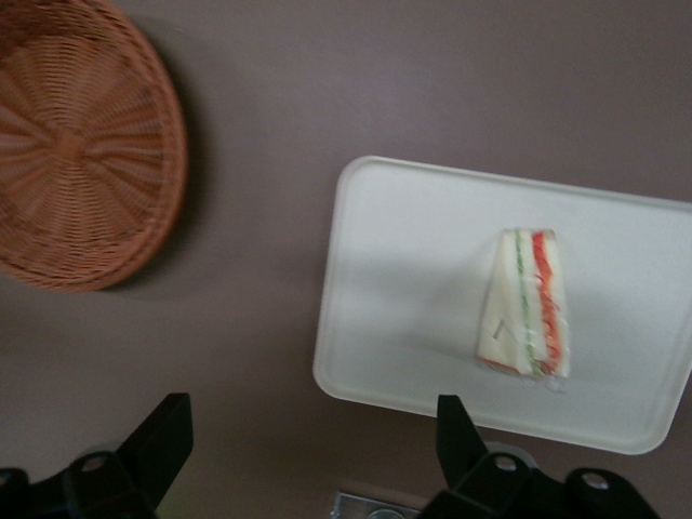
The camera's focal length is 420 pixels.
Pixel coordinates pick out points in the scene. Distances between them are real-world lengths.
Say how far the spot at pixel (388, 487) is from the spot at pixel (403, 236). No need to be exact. 299 millimetres
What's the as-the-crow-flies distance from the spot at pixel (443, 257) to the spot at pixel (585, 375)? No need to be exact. 195 millimetres
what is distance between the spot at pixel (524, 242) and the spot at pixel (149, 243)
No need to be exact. 371 millimetres
